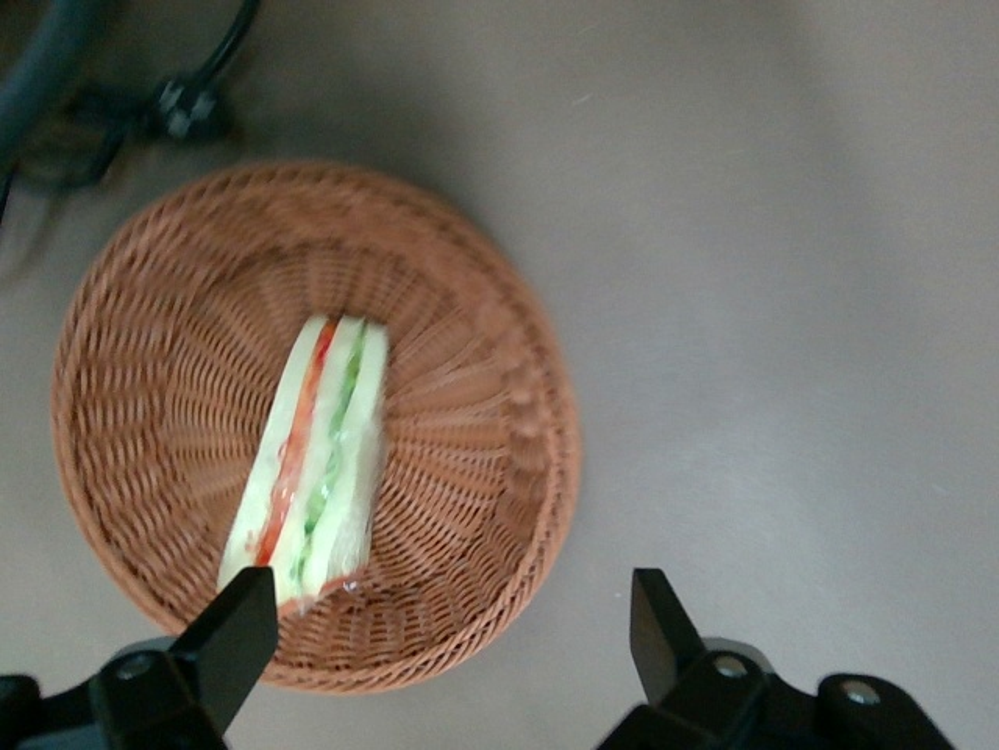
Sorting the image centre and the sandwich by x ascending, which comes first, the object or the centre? The object.
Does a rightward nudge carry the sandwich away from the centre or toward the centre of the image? Toward the centre.
